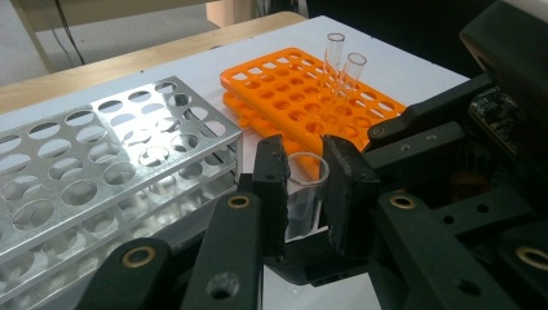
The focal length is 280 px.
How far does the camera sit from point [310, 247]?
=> 3.9 inches
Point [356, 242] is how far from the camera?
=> 3.2 inches
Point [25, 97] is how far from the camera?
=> 14.4 inches
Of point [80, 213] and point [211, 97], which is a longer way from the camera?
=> Point [211, 97]
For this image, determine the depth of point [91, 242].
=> 7.0 inches
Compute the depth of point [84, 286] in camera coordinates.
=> 7.6 inches
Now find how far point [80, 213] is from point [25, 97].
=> 12.6 inches
